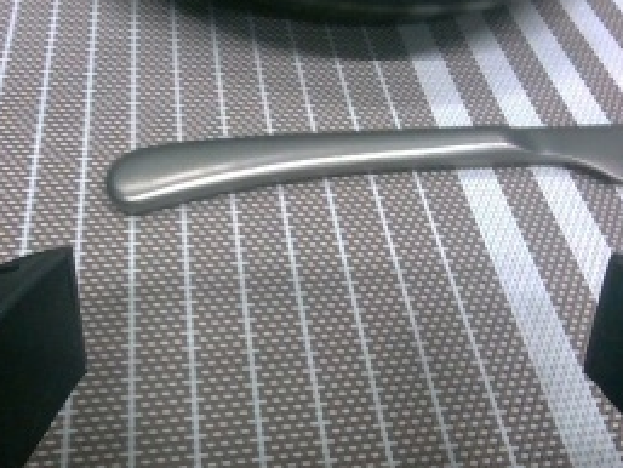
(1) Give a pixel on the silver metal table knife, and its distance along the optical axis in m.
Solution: (452, 156), 0.153m
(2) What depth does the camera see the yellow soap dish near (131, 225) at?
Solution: I don't see the yellow soap dish anywhere in the frame.
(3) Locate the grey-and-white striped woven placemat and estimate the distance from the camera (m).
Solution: (282, 362), 0.114m
